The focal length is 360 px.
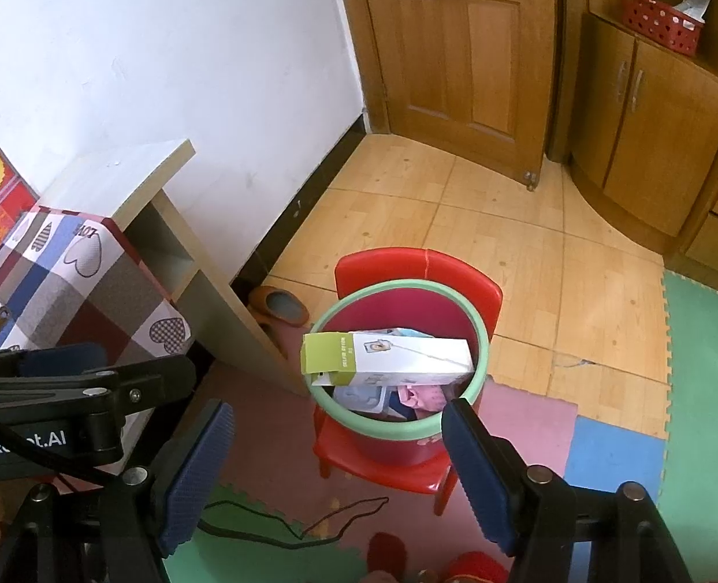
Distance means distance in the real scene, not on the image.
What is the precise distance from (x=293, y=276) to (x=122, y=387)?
1146mm

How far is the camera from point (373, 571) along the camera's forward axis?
2.026 ft

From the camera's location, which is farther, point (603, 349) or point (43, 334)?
point (603, 349)

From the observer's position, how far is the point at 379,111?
5.235ft

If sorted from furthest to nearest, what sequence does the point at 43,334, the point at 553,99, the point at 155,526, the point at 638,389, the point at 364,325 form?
the point at 553,99 > the point at 638,389 > the point at 364,325 > the point at 43,334 > the point at 155,526

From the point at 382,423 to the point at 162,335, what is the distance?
0.939 ft

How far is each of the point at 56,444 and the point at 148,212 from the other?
1.382 ft

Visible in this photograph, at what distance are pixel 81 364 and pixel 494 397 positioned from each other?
2.985ft

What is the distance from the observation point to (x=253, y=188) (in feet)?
3.583

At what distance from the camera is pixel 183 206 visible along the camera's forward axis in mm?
850

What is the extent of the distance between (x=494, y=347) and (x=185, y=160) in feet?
2.912

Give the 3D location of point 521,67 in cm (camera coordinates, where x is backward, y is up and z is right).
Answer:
(-96.0, 78.2, 57.0)

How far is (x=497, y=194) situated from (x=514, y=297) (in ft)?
1.633

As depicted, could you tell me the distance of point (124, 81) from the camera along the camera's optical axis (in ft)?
1.840

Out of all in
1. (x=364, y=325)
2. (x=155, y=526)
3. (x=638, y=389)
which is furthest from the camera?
(x=638, y=389)

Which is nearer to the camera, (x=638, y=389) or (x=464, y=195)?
(x=638, y=389)

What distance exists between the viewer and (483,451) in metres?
0.082

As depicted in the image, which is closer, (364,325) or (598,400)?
(364,325)

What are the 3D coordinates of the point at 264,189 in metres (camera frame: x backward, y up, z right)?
(-1.137, 0.347, -0.315)

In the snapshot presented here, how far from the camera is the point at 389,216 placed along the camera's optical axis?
132.8 centimetres

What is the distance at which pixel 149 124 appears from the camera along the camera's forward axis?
669 mm

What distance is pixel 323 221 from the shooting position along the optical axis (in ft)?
4.497

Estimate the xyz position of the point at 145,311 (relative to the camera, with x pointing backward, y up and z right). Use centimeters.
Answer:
(-36.2, -2.1, -25.0)
